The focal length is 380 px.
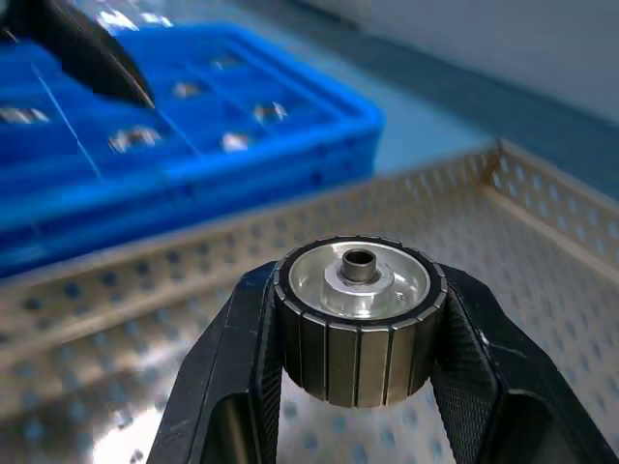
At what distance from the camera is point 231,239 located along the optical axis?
8.25 inches

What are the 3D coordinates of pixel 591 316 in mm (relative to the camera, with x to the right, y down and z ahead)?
(182, 54, 239)

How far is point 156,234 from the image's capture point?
0.201 m

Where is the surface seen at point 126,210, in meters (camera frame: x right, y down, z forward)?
(-0.085, -0.010, 0.182)

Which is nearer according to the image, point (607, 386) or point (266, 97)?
point (607, 386)

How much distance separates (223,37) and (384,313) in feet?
1.310

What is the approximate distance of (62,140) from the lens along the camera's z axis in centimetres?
26.1

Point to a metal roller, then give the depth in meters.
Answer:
[356, 328], 0.067 meters

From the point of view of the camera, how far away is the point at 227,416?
5.8 centimetres

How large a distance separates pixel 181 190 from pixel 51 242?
0.062 meters

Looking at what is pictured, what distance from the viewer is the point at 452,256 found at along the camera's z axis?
26.2 centimetres

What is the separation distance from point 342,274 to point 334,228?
0.579 ft

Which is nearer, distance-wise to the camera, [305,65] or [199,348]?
[199,348]

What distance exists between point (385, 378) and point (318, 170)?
18.8 cm

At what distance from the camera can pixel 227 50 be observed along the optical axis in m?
0.392

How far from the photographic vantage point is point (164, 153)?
0.256 meters

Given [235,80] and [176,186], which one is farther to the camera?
[235,80]

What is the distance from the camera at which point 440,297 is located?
73 millimetres
